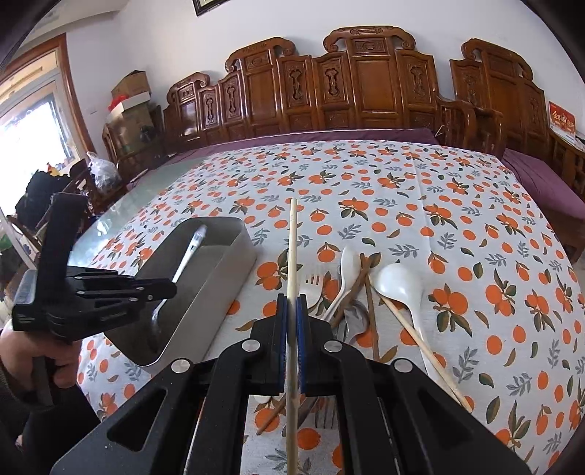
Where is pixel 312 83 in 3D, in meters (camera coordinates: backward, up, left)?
(-1.059, 0.947, -0.120)

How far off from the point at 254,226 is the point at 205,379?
0.299 meters

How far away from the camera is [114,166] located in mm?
1418

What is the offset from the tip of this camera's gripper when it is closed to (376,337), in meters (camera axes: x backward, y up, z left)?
(-0.053, -0.046, -0.075)

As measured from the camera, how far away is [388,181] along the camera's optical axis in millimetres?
384

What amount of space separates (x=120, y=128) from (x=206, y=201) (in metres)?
1.849

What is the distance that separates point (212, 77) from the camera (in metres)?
1.269

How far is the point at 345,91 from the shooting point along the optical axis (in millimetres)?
1012

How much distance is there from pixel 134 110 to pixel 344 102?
69.35 inches

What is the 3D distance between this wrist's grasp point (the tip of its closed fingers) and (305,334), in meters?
0.042

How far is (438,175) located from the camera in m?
0.372

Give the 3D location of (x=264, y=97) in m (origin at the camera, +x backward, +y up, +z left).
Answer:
(-1.205, 0.957, 0.172)

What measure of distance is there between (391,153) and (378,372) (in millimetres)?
543

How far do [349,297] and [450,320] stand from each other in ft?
0.357

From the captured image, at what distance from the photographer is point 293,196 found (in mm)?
403

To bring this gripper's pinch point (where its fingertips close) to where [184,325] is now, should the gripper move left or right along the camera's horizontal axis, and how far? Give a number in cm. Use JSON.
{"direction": "left", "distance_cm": 9.6}

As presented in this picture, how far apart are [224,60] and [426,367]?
6.089 ft

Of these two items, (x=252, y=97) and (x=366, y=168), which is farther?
(x=252, y=97)

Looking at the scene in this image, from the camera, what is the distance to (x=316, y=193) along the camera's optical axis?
393 millimetres

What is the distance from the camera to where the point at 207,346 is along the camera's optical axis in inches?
8.03

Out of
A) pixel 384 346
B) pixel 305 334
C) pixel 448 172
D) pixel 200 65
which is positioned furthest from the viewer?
pixel 200 65

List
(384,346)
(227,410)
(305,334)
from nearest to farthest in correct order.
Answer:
(227,410) < (305,334) < (384,346)

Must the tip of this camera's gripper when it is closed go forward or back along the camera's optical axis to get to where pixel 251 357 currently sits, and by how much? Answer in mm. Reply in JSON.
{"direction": "back", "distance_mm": 56}

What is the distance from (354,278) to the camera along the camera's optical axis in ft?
0.725

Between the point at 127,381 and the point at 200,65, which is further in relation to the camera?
the point at 200,65

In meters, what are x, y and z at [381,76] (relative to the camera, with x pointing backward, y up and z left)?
(-0.886, 0.918, -0.484)

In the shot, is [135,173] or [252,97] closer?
[252,97]
